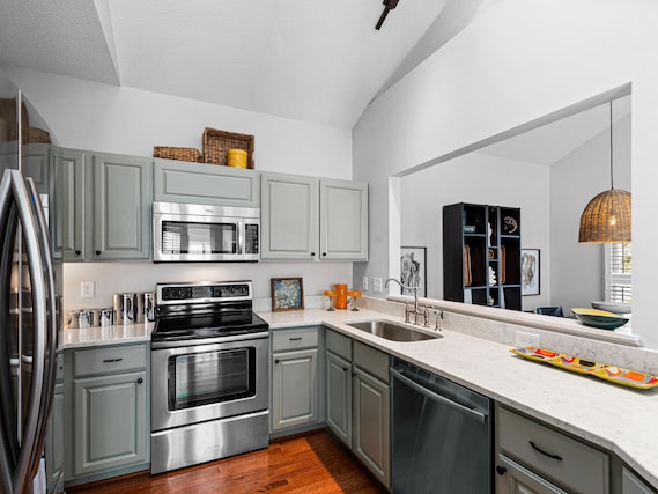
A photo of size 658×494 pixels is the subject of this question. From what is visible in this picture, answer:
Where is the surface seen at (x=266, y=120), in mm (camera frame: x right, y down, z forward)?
(-586, -1178, 3130)

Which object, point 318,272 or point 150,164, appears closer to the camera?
point 150,164

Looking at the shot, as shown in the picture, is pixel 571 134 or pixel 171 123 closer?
pixel 171 123

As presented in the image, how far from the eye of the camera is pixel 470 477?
53.1 inches

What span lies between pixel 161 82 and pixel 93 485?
9.26ft

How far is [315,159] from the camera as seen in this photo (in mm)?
3350

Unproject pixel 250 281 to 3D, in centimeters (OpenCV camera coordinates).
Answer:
(-69, 30, 293)

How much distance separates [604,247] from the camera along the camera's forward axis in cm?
428

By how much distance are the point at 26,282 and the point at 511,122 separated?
2.27 meters

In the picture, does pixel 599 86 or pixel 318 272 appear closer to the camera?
pixel 599 86

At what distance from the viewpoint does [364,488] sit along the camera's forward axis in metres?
2.02

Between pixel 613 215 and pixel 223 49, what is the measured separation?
10.6 feet

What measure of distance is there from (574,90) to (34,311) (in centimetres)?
231

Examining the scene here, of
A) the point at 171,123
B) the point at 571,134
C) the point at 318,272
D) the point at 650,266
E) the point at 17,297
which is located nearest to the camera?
the point at 17,297

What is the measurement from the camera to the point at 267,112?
3114mm

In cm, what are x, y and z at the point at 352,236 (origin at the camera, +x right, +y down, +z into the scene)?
(21, -10, 316)

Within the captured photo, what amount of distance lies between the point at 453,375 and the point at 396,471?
0.77 m

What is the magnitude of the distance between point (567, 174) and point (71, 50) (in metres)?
5.58

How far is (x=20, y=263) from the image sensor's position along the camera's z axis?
0.95 meters

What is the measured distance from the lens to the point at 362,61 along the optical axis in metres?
2.81

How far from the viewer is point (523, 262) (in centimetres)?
468

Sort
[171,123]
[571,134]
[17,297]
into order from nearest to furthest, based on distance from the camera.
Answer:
[17,297]
[171,123]
[571,134]

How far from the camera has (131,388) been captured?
2060mm
